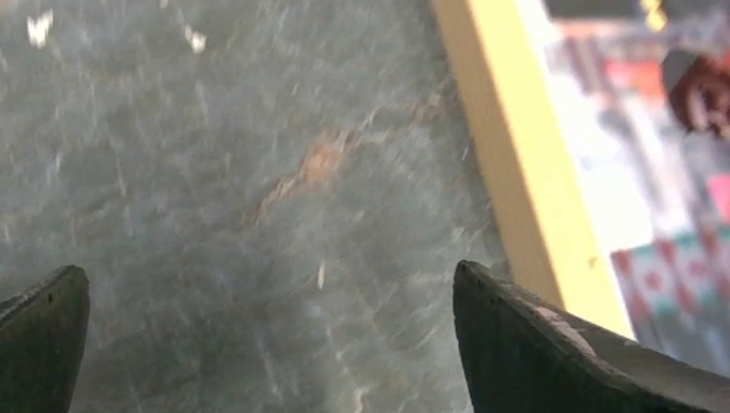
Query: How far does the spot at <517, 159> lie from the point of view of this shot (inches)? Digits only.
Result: 8.3
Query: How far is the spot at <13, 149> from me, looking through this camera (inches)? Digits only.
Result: 6.5
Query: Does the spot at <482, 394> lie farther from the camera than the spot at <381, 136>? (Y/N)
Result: N
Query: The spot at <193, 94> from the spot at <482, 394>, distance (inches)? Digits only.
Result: 4.8
